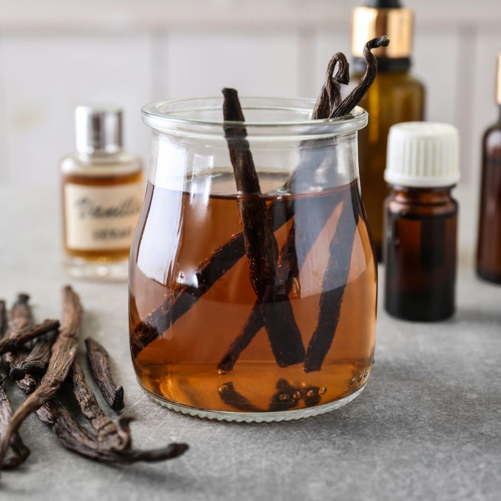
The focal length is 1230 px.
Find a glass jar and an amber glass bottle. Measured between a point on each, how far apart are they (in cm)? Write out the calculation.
Glass jar: pixel (214, 255), depth ≈ 34.9 cm
Amber glass bottle: pixel (421, 221), depth ≈ 44.5 cm
Difference across the image ≈ 7.3 cm
Depth difference = 44.5 - 34.9 = 9.6 cm
Straight-line distance = √(difference across the image² + depth difference²) = √(7.3² + 9.6²) = 12.1 cm
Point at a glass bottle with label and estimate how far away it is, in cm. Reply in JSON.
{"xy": [100, 196], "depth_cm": 50.8}
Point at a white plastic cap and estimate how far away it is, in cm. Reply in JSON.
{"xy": [422, 154], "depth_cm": 43.6}
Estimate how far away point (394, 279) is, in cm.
45.7
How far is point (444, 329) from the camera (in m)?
0.45
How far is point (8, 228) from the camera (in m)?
0.59
